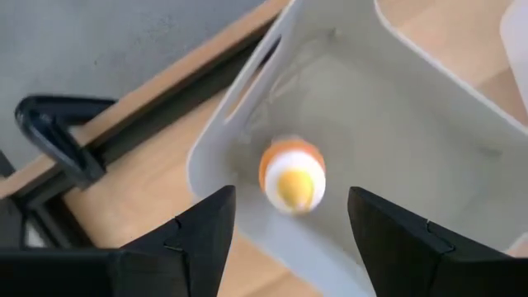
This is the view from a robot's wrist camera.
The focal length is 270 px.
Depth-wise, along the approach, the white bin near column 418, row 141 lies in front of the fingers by 98 millimetres.
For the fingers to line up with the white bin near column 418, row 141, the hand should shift 107 millimetres to the right.
